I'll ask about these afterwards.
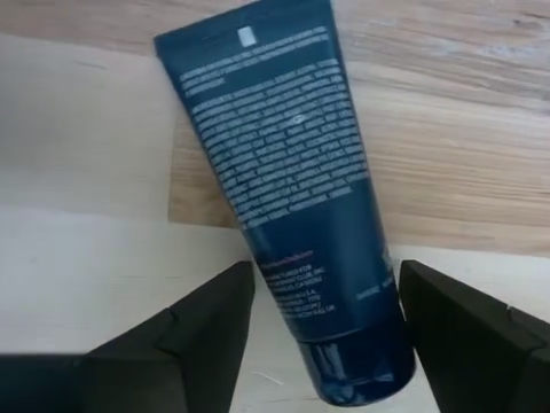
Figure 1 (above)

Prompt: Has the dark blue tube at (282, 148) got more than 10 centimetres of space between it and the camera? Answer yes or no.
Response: no

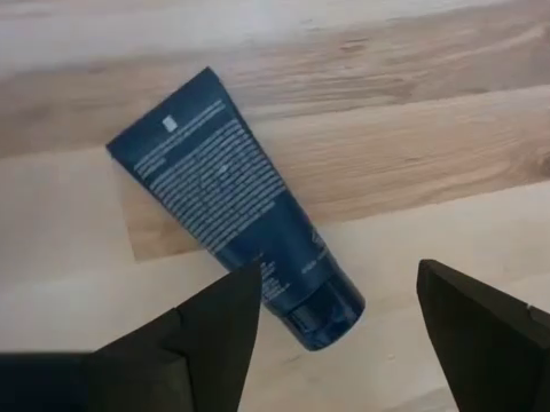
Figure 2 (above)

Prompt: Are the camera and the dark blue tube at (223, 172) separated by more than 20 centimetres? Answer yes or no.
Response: no

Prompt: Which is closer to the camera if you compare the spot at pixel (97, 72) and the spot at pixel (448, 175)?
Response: spot at pixel (97, 72)

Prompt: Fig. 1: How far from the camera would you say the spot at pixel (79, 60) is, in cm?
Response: 9.3

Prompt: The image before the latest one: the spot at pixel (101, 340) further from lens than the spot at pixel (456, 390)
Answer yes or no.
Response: yes

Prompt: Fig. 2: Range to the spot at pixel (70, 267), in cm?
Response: 14.2

